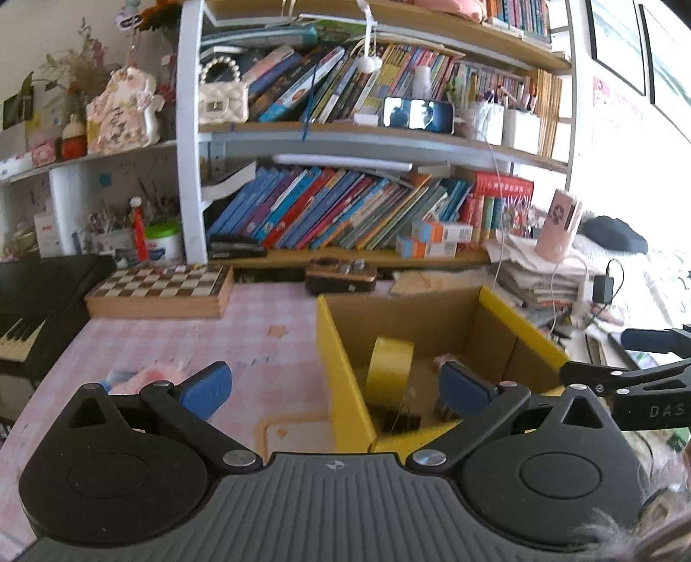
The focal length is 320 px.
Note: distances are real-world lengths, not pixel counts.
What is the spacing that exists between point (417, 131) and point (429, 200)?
0.194 m

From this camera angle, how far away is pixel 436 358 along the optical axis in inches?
18.16

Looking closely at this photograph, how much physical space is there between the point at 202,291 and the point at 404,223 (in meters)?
0.489

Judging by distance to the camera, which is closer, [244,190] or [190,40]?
[190,40]

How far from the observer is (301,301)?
61.8 centimetres

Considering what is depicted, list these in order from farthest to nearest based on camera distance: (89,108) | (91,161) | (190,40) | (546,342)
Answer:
1. (91,161)
2. (89,108)
3. (190,40)
4. (546,342)

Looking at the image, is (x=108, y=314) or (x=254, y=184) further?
(x=254, y=184)

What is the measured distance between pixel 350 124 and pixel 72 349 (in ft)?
2.207

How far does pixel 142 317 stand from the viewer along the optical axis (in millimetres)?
515

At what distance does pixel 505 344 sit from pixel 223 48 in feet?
2.309

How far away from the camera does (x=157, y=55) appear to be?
1.906 ft

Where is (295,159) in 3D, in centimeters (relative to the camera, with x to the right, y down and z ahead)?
(-8.0, -26.6, 63.2)

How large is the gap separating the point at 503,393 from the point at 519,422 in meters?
0.011

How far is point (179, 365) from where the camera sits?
0.423 meters

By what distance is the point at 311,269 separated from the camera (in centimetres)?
62.2

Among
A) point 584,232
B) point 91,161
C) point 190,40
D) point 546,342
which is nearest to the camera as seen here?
point 546,342

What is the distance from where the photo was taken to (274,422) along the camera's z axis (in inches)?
13.68

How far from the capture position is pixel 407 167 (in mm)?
692

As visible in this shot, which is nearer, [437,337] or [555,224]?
[437,337]

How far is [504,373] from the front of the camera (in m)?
0.376

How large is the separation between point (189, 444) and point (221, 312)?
0.502 m

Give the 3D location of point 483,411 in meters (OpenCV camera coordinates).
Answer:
(0.041, 0.034, 0.076)

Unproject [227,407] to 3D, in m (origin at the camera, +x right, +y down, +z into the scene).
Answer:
(-0.130, 0.146, 0.361)
